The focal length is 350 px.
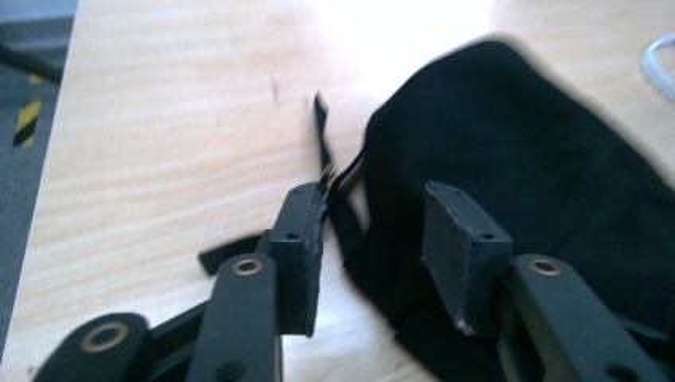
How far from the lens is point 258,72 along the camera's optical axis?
0.877ft

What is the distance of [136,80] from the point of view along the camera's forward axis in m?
0.253

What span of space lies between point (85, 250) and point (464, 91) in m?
0.213

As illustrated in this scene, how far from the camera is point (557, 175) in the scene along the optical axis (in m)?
0.186

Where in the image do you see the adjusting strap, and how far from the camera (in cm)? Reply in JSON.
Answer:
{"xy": [322, 137], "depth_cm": 23.0}

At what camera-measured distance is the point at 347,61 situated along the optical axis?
0.283 meters

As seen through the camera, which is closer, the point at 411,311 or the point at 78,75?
the point at 411,311

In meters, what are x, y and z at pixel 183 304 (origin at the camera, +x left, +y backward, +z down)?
(0.073, -0.165, 0.055)

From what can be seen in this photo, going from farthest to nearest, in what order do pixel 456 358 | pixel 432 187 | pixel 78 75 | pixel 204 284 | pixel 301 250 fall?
pixel 78 75 > pixel 204 284 > pixel 456 358 > pixel 432 187 > pixel 301 250

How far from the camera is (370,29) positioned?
31.2 centimetres

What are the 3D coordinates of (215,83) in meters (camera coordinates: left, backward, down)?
(0.090, -0.257, -0.080)

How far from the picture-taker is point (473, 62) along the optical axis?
0.181 meters

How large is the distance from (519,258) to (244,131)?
19.6 centimetres

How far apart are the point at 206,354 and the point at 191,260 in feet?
0.465

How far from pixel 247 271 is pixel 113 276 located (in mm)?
140

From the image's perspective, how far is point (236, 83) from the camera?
25.8cm

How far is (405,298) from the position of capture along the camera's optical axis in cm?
16.1

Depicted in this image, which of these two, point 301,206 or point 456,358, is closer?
point 301,206
